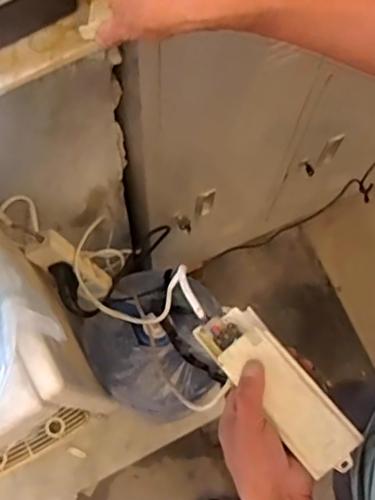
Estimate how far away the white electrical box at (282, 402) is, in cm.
50.2
